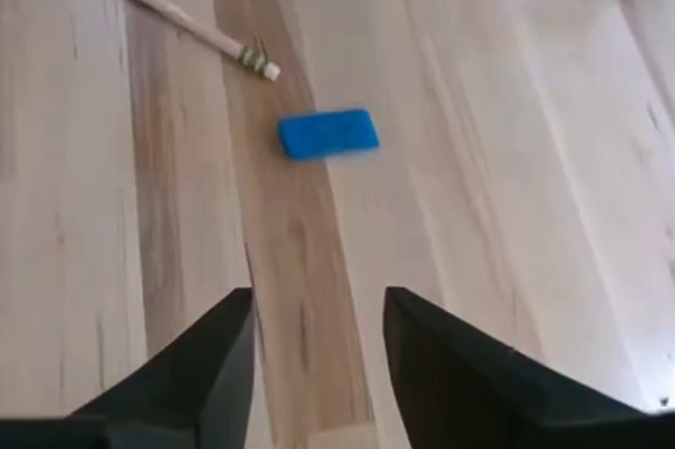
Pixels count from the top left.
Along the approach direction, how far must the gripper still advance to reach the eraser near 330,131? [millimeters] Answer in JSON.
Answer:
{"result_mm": 145}
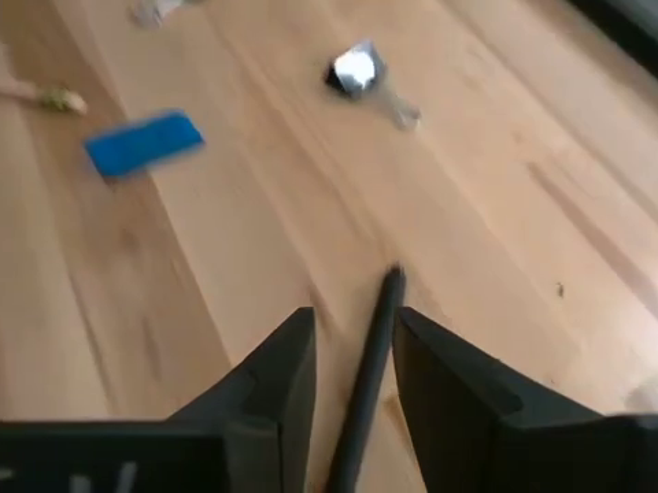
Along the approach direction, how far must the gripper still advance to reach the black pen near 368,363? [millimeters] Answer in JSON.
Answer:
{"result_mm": 48}
